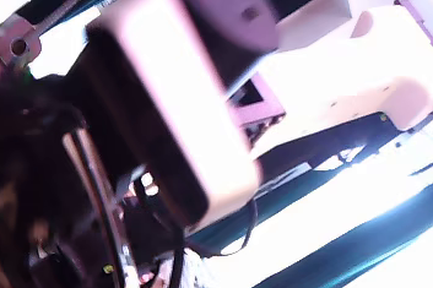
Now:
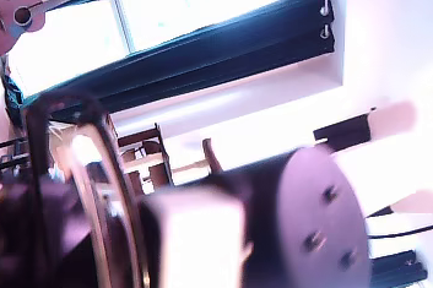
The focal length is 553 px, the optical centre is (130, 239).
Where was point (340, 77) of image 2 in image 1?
[347, 10]
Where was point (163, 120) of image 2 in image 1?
hidden
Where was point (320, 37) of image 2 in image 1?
out of view
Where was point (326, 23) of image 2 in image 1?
out of view
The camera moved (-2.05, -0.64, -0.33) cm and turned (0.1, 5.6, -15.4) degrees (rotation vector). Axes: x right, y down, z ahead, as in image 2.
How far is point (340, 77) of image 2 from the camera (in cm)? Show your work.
Same point in image 1: (347, 10)
Lens distortion: small
Corrected for the turn = (347, 10) rotated by (-0.1, -5.6, 15.4) degrees = (337, 76)
Shift in x = 337 - 340 = -3 px, too small to triangulate
Depth ≈ 377.8 cm
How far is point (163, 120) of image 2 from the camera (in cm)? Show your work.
Same point in image 1: hidden, so can't triangulate
Depth ≈ 402.0 cm
